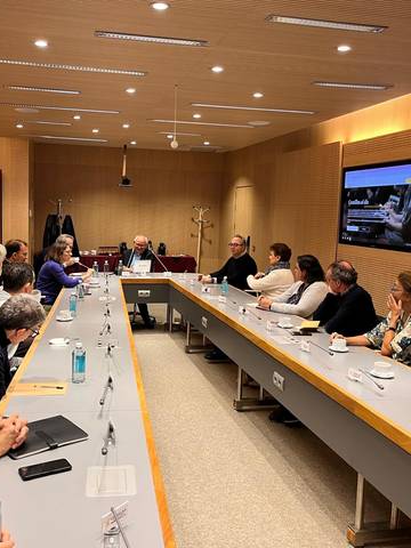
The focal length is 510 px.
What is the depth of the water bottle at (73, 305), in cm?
435.2
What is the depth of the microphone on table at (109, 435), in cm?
196.3
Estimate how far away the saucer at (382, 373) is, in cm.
272.5
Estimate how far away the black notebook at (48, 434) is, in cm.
197.4
